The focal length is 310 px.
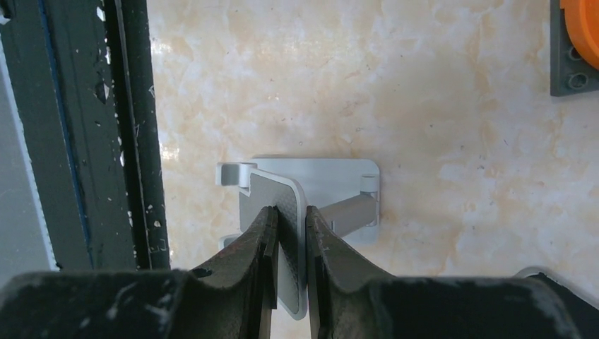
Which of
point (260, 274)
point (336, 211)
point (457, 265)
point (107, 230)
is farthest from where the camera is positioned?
point (107, 230)

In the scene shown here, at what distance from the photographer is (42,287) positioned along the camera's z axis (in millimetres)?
33

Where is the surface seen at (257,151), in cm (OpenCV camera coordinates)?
(-3.5, -1.7, 25.4)

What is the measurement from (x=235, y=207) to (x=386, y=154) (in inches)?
5.50

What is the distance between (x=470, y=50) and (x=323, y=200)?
0.478ft

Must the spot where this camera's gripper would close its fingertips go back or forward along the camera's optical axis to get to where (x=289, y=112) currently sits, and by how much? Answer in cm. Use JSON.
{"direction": "forward", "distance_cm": 8.7}

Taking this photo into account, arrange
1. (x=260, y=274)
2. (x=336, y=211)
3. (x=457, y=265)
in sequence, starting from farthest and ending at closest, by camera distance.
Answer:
(x=457, y=265) → (x=336, y=211) → (x=260, y=274)

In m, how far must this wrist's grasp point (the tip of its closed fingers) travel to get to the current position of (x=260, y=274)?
0.077

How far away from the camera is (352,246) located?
0.838ft

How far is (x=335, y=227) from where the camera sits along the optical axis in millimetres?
165

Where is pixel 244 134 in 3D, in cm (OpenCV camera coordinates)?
(-4.5, -3.1, 25.2)

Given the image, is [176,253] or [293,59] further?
[176,253]

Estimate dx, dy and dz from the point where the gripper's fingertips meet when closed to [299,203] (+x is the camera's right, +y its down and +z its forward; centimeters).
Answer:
(0.4, -0.8, -2.4)

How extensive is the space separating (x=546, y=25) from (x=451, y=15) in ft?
0.174

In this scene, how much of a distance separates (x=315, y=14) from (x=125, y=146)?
0.213 meters

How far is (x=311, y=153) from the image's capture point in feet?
0.792

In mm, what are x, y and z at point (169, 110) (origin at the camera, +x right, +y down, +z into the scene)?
(-113, -53, 264)

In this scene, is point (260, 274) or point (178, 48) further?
point (178, 48)

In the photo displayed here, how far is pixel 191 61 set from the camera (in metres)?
0.245

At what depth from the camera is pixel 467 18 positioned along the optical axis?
188 mm

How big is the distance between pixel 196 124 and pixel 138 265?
0.184 m

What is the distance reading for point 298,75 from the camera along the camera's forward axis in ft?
0.742

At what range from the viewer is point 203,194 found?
0.924 ft

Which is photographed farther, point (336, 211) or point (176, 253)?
point (176, 253)

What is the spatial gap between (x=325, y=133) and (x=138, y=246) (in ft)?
0.800

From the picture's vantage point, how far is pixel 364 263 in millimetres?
82

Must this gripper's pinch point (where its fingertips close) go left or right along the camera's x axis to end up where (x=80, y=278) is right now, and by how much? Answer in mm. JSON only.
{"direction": "left", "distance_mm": 21}
